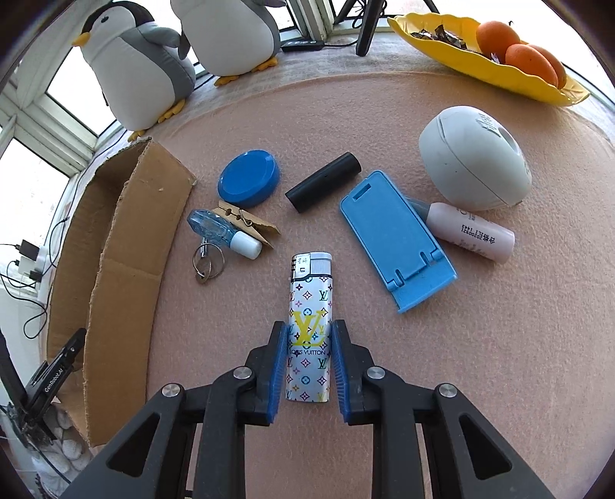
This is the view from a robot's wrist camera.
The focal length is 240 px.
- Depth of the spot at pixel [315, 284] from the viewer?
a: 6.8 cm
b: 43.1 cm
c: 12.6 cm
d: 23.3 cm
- c
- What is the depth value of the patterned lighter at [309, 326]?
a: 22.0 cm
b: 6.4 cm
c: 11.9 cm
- c
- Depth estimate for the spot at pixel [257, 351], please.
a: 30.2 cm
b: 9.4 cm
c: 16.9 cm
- b
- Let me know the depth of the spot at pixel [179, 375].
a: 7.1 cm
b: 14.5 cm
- b
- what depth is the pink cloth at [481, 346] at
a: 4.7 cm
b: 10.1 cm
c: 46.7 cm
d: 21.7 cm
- b
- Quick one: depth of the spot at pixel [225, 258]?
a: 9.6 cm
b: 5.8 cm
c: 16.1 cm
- c
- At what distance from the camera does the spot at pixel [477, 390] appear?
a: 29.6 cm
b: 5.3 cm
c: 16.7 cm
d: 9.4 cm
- d
